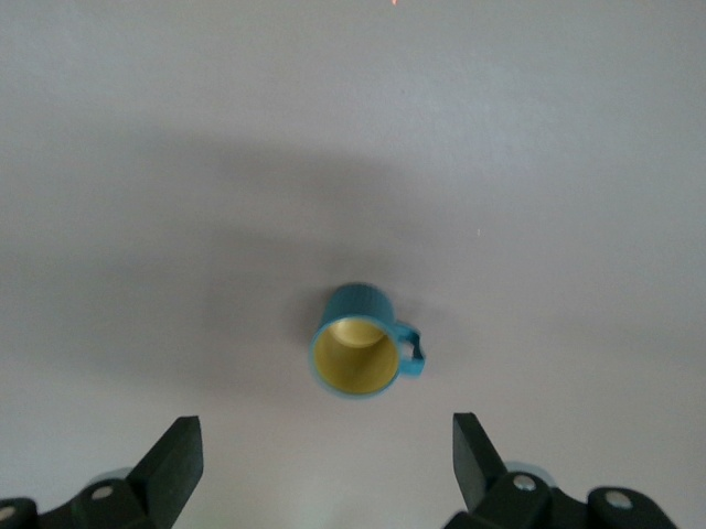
Depth estimate for the cup at [353, 355], please. [inches]
Answer: 17.8 inches
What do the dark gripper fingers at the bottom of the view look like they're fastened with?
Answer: Round metal screws or bolts
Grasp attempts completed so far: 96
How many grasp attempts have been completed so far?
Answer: So far, 96 grasp attempts have been completed.
Determine whether the point at [222, 218] or the point at [81, 384] is closer to the camera.
Answer: the point at [222, 218]
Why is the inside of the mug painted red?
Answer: The inside of the mug is actually yellow, not red.
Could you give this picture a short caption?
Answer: Blue mug with yellow interior near a gripper
camera to the point at [481, 173] distance pls
[inches]
Answer: 16.1 inches
